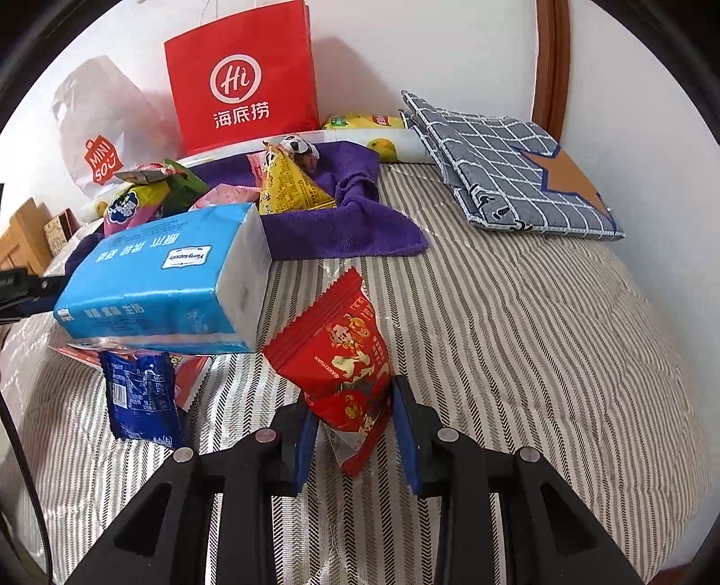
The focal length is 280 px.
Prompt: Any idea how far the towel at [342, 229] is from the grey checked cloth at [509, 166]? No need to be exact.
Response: Roughly 26 cm.

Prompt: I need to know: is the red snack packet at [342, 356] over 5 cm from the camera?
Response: yes

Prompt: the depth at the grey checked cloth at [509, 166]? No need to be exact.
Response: It's 28 cm away.

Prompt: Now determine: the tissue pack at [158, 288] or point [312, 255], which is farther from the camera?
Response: That's point [312, 255].

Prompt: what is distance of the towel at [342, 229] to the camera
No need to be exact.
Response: Estimated at 19 cm.

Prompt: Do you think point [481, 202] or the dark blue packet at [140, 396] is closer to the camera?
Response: The nearer one is the dark blue packet at [140, 396].

